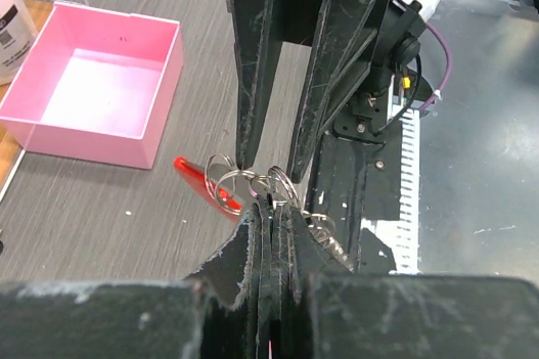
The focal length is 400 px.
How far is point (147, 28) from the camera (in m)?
0.486
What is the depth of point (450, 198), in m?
0.500
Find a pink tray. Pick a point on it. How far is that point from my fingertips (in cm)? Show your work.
Where the fingertips would meet: at (273, 213), depth ~ 14.9 cm
Pink tray: at (77, 143), depth ~ 42.5 cm
Ahead = object depth - fingertip depth = 42.5 - 14.9 = 27.6 cm
Right of the fingertips ~ -21.5 cm
Down from the fingertips ~ -4.0 cm
Distance = sqrt(ahead**2 + right**2 + down**2) = sqrt(27.6**2 + (-21.5)**2 + (-4.0)**2) = 35.2 cm
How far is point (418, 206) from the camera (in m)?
0.490
